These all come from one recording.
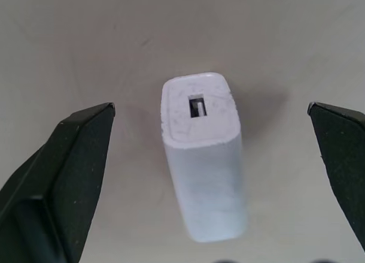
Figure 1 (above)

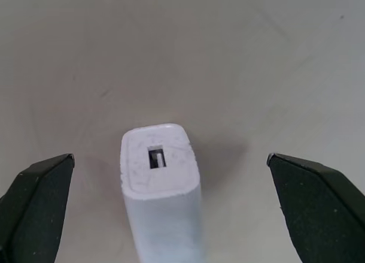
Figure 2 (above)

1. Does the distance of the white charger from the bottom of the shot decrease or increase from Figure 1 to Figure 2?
decrease
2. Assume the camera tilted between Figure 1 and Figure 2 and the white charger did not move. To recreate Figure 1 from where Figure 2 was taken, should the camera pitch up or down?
down
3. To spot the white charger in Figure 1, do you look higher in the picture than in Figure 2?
yes
